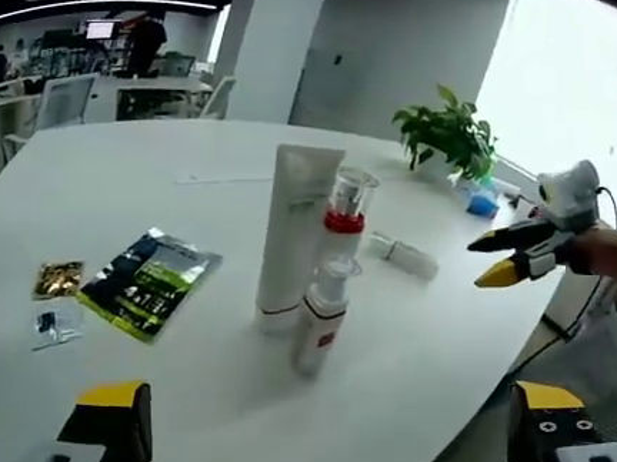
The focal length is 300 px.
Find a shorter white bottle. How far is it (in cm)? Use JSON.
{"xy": [323, 305], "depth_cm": 21.9}
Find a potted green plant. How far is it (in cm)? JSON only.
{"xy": [444, 139], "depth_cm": 94.6}
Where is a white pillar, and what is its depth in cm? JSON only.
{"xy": [263, 67], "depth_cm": 255.1}
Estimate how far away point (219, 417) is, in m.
0.204
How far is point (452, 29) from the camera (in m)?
2.082
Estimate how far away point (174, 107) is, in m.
2.810
